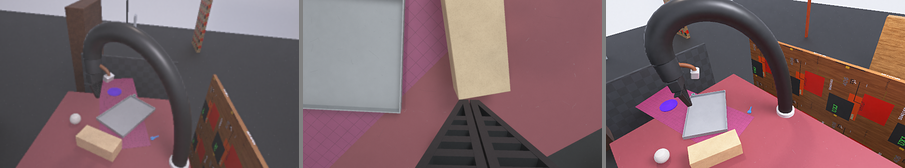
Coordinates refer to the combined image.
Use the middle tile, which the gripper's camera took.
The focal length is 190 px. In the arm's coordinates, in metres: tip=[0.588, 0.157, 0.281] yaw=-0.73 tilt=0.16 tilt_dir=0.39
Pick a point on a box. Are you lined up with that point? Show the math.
Box: at (475, 37)
Spot straight below the gripper: (439, 54)
Gap right in the picture ≈ 0.047 m
Gap up in the picture ≈ 0.034 m
Picture right, in the arm's axes = (cos(yaw), sin(yaw)) = (cos(-0.73), sin(-0.73)) = (0.745, -0.667)
Picture up, in the arm's axes = (-sin(yaw), cos(yaw)) = (0.667, 0.745)
Move = gap right × picture right + gap up × picture up = 0.047 × (0.745, -0.667) + 0.034 × (0.667, 0.745) = (0.058, -0.006) m
Goal = tip + move = (0.588, 0.157) + (0.058, -0.006) = (0.646, 0.151) m
Length of the move = √(0.058² + (-0.006)²) = 0.058 m
Lined up (within 0.02 m)? 0.058 ≥ 0.02, so no
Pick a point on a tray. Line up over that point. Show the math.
Tray: at (337, 49)
Spot straight below the gripper: (439, 54)
Gap right in the picture ≈ -0.179 m
Gap up in the picture ≈ 0.008 m
Picture right, in the arm's axes = (cos(yaw), sin(yaw)) = (cos(-0.73), sin(-0.73)) = (0.745, -0.667)
Picture up, in the arm's axes = (-sin(yaw), cos(yaw)) = (0.667, 0.745)
Move = gap right × picture right + gap up × picture up = -0.179 × (0.745, -0.667) + 0.008 × (0.667, 0.745) = (-0.128, 0.125) m
Goal = tip + move = (0.588, 0.157) + (-0.128, 0.125) = (0.460, 0.282) m
Length of the move = √((-0.128)² + 0.125²) = 0.179 m
Lined up before moving (within 0.02 m)? 0.179 ≥ 0.02, so no
